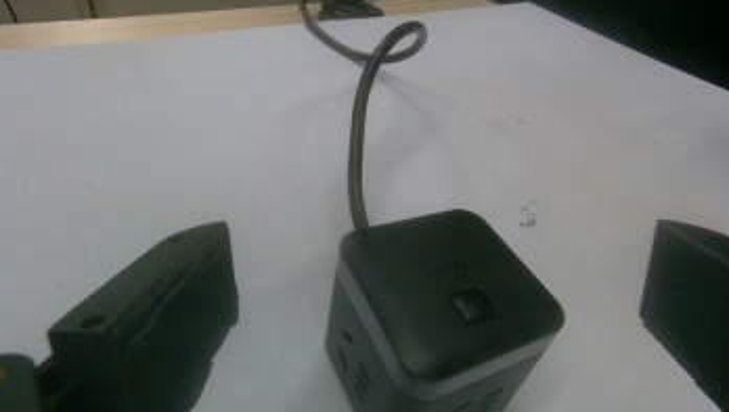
Prompt: Relative to the dark grey cube-shaped power socket @ (443, 314), how far back does point (579, 285) sit in inches?
Response: about 4.0 inches

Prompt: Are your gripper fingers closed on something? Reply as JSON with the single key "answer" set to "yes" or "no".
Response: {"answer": "no"}

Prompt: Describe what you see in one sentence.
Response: A black cube-shaped power socket with a dark cable sits on a white surface between two dark gripper fingers.

Prompt: Pick the farther one: point (40, 323) or point (411, 379).
Response: point (40, 323)

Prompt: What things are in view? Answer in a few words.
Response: Power socket cube, cable, white tabletop, gripper fingers

Prompt: How far does the camera sit from point (267, 212) in inches?
Response: about 9.7 inches

